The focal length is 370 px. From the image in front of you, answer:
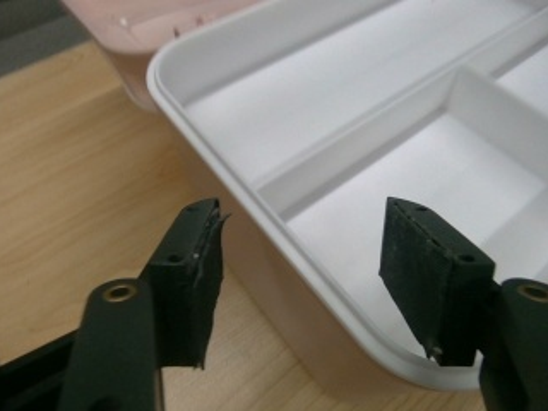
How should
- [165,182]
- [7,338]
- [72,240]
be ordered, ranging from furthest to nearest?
[165,182]
[72,240]
[7,338]

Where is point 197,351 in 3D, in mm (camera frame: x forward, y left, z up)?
(70, 14, -28)

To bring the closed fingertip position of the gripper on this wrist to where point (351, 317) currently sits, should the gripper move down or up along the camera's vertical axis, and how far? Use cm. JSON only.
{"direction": "down", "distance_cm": 2.0}

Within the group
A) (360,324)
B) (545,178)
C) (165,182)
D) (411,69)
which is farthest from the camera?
(165,182)

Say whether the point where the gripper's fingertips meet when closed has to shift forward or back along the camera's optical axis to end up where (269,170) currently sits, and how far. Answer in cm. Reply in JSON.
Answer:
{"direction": "forward", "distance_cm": 3.6}

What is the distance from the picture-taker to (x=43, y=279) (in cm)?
23.0

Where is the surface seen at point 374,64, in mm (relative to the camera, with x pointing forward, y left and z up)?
(182, -49, 69)

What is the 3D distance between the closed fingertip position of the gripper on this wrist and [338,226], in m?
0.032

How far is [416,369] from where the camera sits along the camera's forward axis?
0.244 feet

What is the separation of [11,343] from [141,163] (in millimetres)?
142

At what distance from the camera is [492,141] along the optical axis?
0.159 metres

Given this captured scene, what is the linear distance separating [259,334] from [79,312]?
0.360 ft

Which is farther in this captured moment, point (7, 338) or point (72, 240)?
point (72, 240)

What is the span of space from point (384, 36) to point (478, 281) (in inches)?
6.37

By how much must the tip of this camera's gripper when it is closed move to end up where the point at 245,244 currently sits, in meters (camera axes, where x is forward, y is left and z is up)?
(0.032, 0.018, -0.008)

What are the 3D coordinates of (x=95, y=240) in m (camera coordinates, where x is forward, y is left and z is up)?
(0.246, 0.120, -0.024)

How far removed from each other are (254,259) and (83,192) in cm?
17.7

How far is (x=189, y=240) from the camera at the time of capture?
7.4 cm

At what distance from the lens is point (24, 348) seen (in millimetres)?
209

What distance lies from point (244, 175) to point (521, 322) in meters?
0.107

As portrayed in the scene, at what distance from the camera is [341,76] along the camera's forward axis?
17.7 centimetres

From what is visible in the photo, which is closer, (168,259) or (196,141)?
(168,259)

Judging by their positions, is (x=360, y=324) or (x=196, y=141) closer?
(x=360, y=324)

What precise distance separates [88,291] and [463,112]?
0.750 feet

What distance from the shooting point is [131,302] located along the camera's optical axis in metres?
0.060

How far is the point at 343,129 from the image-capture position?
16.0 cm

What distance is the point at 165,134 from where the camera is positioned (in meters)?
0.296
